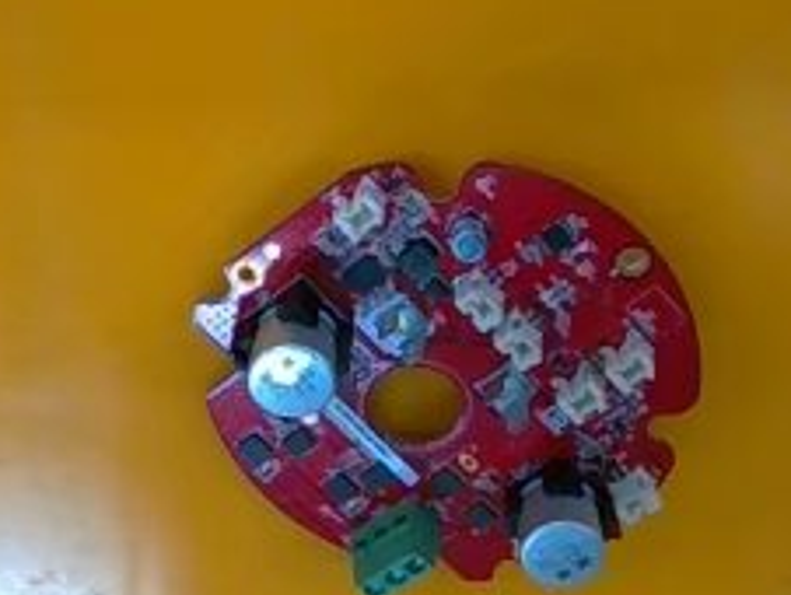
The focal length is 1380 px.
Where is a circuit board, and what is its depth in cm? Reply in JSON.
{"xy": [547, 323], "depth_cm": 24.8}
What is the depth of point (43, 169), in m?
0.249
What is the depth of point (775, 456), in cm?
27.8
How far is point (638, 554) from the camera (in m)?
0.286
